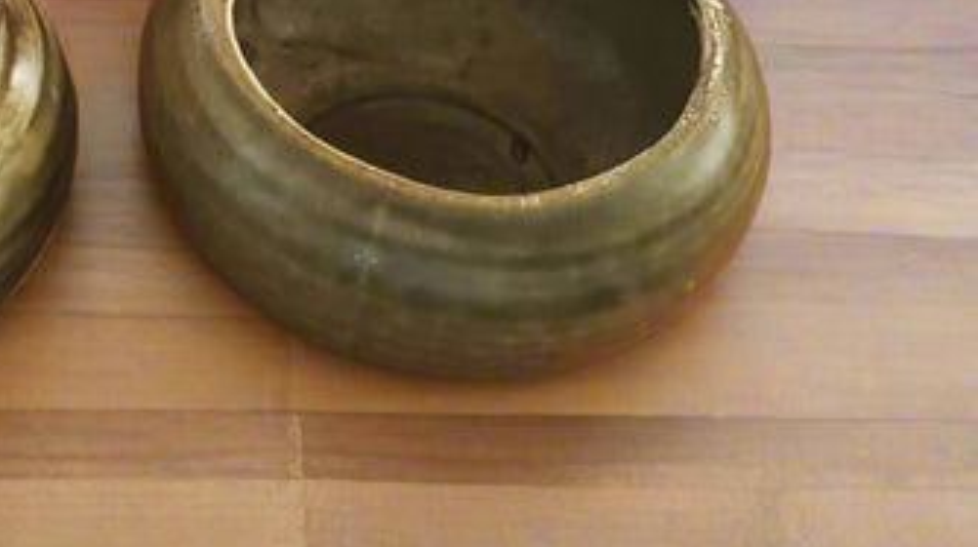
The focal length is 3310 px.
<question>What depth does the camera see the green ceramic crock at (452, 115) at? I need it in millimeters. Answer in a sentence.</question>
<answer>From where the picture was taken, the green ceramic crock at (452, 115) is about 626 mm away.</answer>
